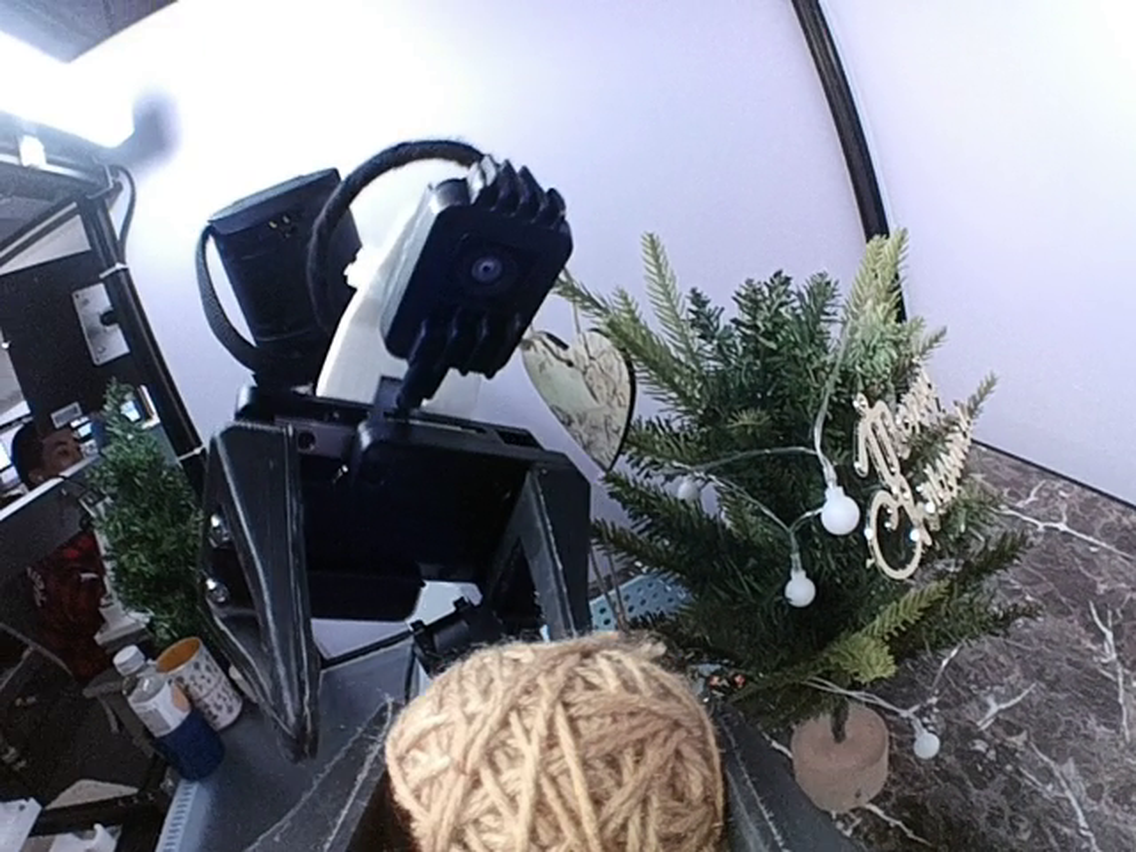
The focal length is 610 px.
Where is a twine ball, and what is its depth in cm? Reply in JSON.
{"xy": [551, 746], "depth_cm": 6.6}
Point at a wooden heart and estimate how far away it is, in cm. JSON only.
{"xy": [586, 380], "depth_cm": 28.9}
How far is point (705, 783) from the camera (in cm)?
6.9
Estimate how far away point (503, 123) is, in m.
0.675
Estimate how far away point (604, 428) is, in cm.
29.7
